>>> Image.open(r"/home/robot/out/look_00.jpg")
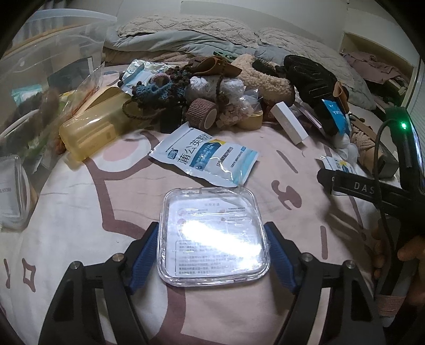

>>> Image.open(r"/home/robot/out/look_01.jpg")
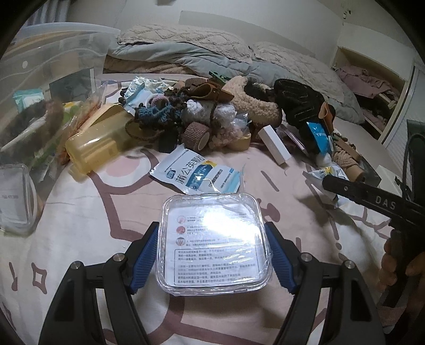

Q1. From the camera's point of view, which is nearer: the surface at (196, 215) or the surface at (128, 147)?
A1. the surface at (196, 215)

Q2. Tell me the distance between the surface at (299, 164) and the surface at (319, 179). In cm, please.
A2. about 9.1 centimeters

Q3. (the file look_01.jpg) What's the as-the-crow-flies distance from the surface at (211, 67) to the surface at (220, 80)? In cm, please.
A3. about 41.4 centimeters

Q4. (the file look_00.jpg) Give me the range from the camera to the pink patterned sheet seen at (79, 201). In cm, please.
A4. about 11.6 centimeters

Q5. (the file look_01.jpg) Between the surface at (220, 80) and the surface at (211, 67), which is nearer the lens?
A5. the surface at (220, 80)

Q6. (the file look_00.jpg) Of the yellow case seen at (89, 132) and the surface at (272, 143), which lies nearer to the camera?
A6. the yellow case seen at (89, 132)

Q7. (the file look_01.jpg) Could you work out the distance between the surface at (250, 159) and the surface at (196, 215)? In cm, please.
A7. about 15.5 centimeters

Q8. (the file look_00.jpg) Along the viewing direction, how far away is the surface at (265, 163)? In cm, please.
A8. about 17.2 centimeters

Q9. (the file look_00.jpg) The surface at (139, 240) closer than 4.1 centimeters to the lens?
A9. no

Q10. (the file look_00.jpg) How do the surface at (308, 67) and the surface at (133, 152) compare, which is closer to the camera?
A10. the surface at (133, 152)

